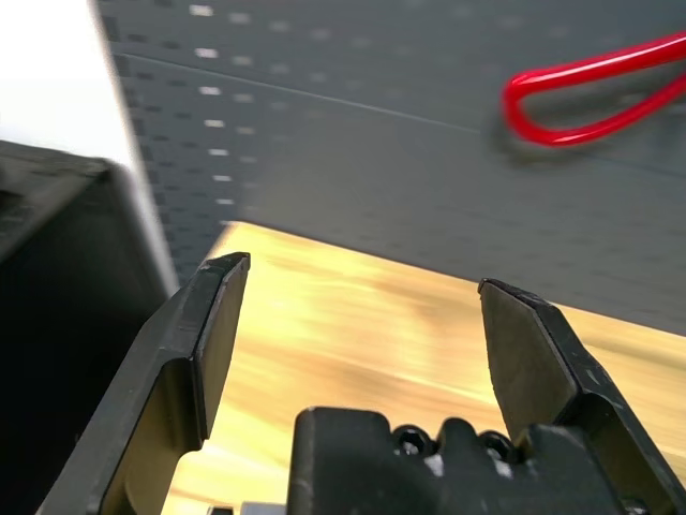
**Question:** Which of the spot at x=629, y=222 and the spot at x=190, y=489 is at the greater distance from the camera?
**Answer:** the spot at x=629, y=222

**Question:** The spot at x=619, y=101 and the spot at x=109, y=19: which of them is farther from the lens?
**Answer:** the spot at x=109, y=19

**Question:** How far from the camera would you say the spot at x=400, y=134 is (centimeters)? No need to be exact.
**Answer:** 26 cm

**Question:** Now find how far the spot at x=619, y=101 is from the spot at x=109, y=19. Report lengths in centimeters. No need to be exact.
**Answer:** 29 cm

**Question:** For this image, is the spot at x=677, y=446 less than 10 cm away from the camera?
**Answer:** no

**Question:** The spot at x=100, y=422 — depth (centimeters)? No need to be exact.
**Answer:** 7 cm

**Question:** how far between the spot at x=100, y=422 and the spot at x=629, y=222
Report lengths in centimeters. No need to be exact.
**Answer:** 30 cm

